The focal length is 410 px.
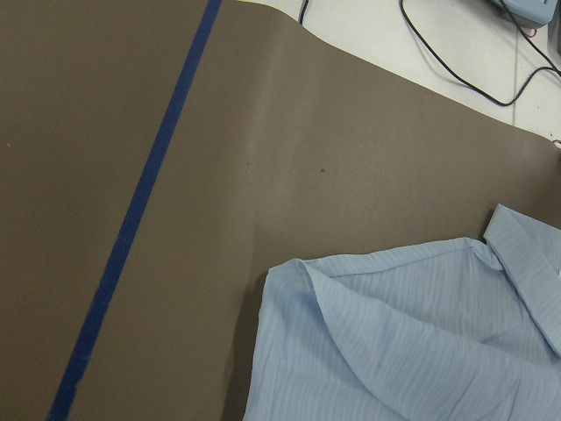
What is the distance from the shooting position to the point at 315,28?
0.486 meters

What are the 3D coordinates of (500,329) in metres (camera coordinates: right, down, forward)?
(0.179, 0.095, 0.331)

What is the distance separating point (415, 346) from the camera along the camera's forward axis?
0.304 metres

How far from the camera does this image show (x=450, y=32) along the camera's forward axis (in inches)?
21.99

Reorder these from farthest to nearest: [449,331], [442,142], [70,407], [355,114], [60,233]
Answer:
[442,142]
[355,114]
[449,331]
[60,233]
[70,407]

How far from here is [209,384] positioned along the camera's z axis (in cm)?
25.2

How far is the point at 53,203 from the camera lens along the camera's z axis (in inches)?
9.90

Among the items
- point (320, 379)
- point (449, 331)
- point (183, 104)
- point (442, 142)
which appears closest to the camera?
point (320, 379)

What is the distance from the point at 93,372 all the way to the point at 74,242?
3.05 inches

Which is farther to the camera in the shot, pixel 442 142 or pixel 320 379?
pixel 442 142

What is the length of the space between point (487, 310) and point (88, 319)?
298mm

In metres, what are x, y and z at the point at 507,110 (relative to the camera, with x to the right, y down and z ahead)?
(0.310, -0.139, 0.556)

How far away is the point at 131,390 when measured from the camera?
0.237 meters

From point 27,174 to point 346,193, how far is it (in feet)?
0.720

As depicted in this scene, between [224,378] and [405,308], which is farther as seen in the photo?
[405,308]

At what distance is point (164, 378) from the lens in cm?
24.5

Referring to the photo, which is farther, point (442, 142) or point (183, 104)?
point (442, 142)

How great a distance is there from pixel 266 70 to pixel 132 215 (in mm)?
154

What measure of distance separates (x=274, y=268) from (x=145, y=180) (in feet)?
0.347

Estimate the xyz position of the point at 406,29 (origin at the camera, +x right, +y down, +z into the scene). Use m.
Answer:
(0.164, -0.240, 0.533)

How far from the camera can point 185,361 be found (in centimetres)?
25.1

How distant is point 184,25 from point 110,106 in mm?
89

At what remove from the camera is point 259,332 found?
0.880ft
